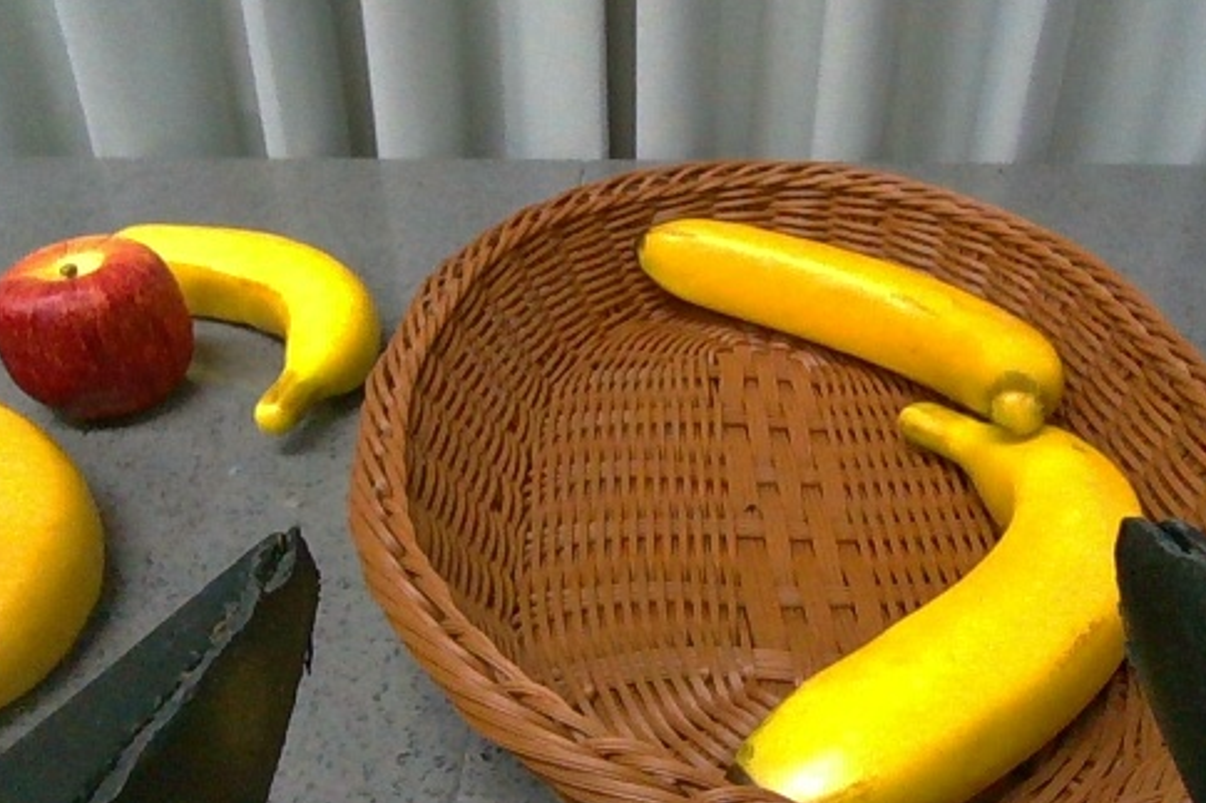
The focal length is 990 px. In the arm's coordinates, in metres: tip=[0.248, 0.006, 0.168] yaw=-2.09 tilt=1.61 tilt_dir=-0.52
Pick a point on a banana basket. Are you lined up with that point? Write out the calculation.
Banana basket: pixel (635, 508)
Going straight down, the gripper lands: below the picture
Gap right in the picture ≈ -0.002 m
Gap up in the picture ≈ 0.188 m
Picture right, in the arm's axes = (cos(yaw), sin(yaw)) = (cos(-2.09), sin(-2.09)) = (-0.496, -0.868)
Picture up, in the arm's axes = (-sin(yaw), cos(yaw)) = (0.868, -0.496)
Move = gap right * picture right + gap up * picture up = -0.002 * (-0.496, -0.868) + 0.188 * (0.868, -0.496) = (0.164, -0.092) m
Goal = tip + move = (0.248, 0.006) + (0.164, -0.092) = (0.412, -0.086) m
Distance to move = sqrt(0.164^2 + (-0.092)^2) = 0.188 m
Lined up (within 0.02 m)? 0.188 >= 0.02, so no
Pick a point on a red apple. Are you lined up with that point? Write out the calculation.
Red apple: pixel (93, 334)
Going straight down, the gripper lands: below the picture
Gap right in the picture ≈ -0.203 m
Gap up in the picture ≈ 0.246 m
Picture right, in the arm's axes = (cos(yaw), sin(yaw)) = (cos(-2.09), sin(-2.09)) = (-0.496, -0.868)
Picture up, in the arm's axes = (-sin(yaw), cos(yaw)) = (0.868, -0.496)
Move = gap right * picture right + gap up * picture up = -0.203 * (-0.496, -0.868) + 0.246 * (0.868, -0.496) = (0.314, 0.054) m
Goal = tip + move = (0.248, 0.006) + (0.314, 0.054) = (0.562, 0.060) m
Distance to move = sqrt(0.314^2 + 0.054^2) = 0.319 m
Lined up (within 0.02 m)? 0.319 >= 0.02, so no
